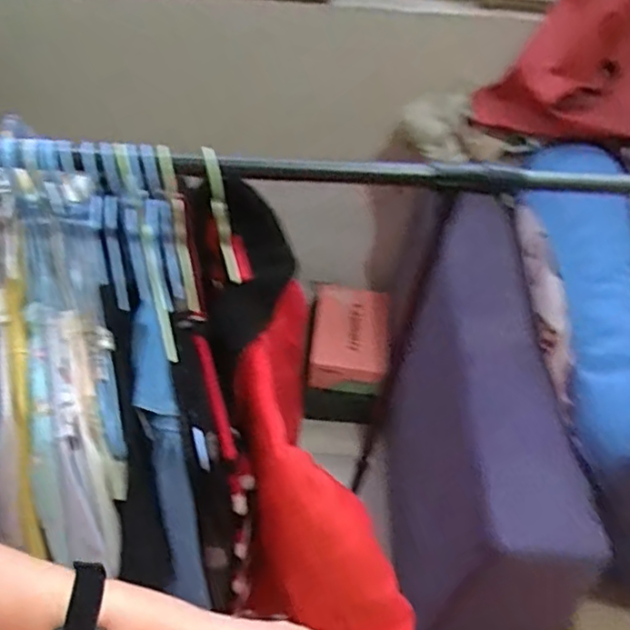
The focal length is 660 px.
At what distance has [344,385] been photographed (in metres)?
1.78

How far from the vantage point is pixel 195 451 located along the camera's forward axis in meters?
0.60

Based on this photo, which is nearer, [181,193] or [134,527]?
[134,527]

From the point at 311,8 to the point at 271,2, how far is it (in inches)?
3.56

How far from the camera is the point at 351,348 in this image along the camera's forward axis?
5.873ft

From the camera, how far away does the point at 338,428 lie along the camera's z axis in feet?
5.95

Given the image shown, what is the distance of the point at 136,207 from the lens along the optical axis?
714 millimetres

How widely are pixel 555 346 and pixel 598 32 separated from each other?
58.6 cm

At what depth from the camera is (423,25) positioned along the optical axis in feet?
5.05

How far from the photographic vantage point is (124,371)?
644 mm

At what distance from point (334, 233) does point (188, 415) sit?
136.7cm

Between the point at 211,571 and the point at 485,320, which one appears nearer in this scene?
the point at 211,571

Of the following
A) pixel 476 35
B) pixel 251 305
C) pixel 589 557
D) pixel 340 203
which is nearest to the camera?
pixel 251 305

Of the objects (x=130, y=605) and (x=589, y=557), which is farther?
(x=589, y=557)

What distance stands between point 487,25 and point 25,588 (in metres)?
1.50

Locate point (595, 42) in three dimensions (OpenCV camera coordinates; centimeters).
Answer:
(49.6, -47.9, 124.7)

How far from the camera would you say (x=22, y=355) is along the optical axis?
627 millimetres

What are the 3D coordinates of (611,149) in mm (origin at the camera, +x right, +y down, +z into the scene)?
(533, -293, 1247)

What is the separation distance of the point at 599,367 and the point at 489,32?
91.3 cm

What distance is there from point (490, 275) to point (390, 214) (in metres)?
0.59

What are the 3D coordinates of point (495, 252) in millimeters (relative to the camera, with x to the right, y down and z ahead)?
(357, -120, 1346)

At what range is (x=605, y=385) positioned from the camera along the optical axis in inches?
36.97

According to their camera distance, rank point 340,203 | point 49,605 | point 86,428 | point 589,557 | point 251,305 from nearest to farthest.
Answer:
point 49,605, point 86,428, point 251,305, point 589,557, point 340,203
